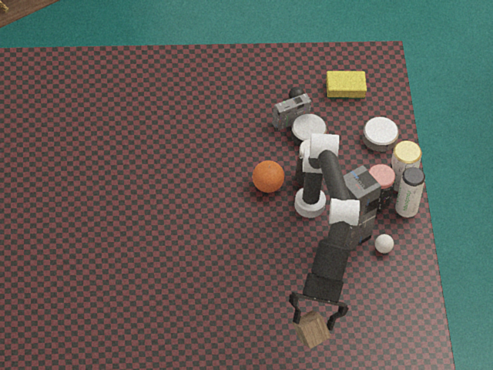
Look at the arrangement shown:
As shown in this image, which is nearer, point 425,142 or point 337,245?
point 337,245

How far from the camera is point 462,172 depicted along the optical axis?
215.38 inches

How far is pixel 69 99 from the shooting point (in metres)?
4.578

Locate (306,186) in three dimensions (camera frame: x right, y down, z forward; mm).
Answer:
(139, 3, 4347)

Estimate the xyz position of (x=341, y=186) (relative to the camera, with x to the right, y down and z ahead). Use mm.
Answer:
(201, 2, 4006)

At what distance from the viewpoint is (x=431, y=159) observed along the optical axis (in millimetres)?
5490

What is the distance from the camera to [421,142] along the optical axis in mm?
5526

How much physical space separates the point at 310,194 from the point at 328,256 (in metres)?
0.406

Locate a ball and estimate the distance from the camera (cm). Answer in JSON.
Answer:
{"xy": [384, 243], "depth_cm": 433.9}

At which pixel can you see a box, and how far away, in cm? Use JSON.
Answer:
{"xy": [290, 111], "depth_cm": 452.4}

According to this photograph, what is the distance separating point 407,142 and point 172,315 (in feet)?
2.257

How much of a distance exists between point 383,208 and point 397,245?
0.334ft

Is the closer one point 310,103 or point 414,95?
point 310,103

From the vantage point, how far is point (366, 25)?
5781mm

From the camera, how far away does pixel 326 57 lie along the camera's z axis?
4.708m

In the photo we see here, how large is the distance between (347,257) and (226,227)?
0.472 metres

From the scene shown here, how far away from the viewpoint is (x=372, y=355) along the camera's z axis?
4205mm

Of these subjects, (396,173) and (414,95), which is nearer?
(396,173)

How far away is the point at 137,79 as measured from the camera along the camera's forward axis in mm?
4628
